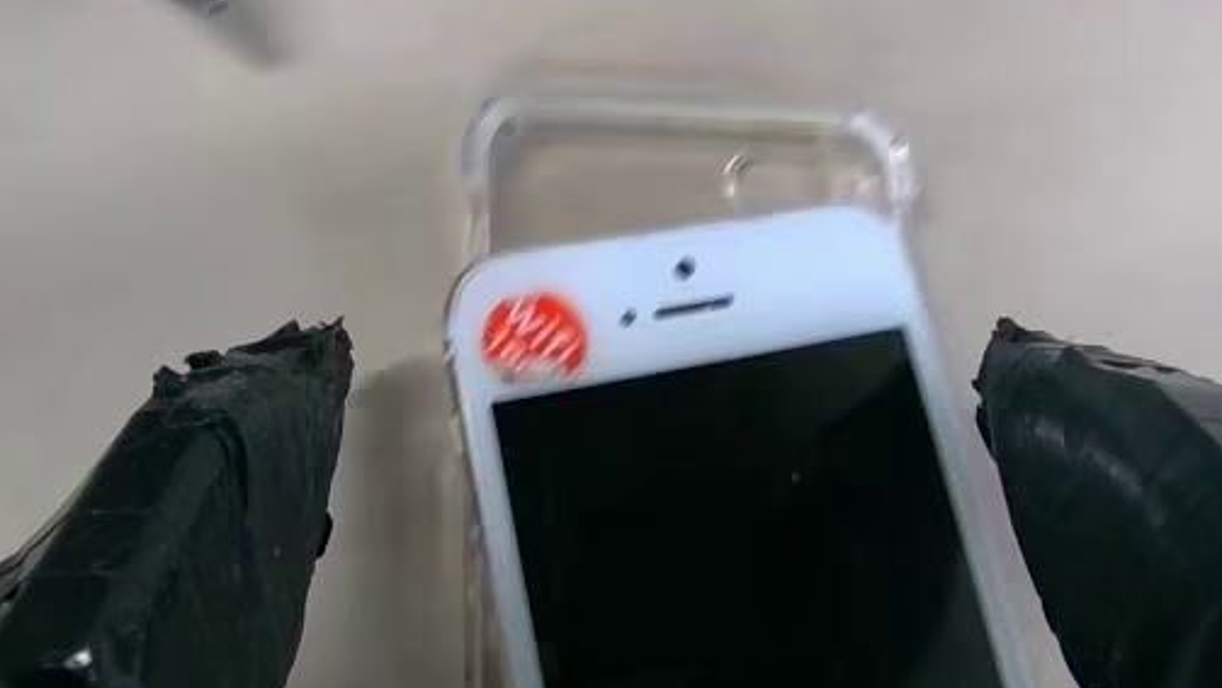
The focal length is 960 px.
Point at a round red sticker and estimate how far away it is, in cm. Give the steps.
Pixel: (533, 339)
Edges: (484, 334), (584, 334)
Size in the image = 584 - 484 = 100 px
Real size ~ 1.1 cm
Depth = focal length * real size / size in the image = 960 * 1.1 / 100 = 10.6 cm
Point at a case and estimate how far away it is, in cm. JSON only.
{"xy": [569, 159], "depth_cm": 12.7}
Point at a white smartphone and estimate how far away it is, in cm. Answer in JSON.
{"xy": [764, 667], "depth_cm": 10.0}
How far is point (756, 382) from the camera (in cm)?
10.9
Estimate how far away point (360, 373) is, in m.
0.114
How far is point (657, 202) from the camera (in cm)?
12.8
